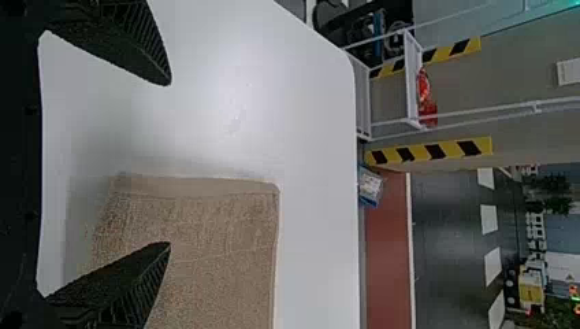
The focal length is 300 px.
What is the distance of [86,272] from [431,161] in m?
2.041

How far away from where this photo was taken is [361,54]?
7.452 feet

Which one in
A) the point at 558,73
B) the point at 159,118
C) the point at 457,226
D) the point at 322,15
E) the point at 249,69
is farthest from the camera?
the point at 457,226

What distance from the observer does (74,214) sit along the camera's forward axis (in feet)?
0.632

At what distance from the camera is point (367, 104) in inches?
83.56

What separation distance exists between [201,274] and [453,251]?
4.489 meters

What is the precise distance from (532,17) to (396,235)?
71.65 inches

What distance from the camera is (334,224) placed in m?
0.408

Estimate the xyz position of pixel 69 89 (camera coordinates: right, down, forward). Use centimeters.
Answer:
(-14.8, -4.9, 19.6)

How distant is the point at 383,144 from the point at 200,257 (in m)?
2.000

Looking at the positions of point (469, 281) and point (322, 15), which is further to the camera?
point (469, 281)

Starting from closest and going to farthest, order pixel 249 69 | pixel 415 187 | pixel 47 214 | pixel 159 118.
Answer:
pixel 47 214
pixel 159 118
pixel 249 69
pixel 415 187

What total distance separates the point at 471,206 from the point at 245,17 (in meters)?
5.700

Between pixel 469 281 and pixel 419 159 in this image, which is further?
pixel 469 281

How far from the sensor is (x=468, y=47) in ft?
5.893

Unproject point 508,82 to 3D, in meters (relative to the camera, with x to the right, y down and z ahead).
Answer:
(1.221, -0.450, 1.642)

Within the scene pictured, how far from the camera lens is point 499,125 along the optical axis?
1645mm

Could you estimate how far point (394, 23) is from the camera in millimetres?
2152

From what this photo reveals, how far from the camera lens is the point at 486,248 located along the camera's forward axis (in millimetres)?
5648

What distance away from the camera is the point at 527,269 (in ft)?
24.280

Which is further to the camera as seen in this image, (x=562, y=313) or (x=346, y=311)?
(x=562, y=313)

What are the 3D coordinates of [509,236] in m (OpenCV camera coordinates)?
(6.125, 2.041, 8.186)

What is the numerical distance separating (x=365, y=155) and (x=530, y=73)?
1043mm
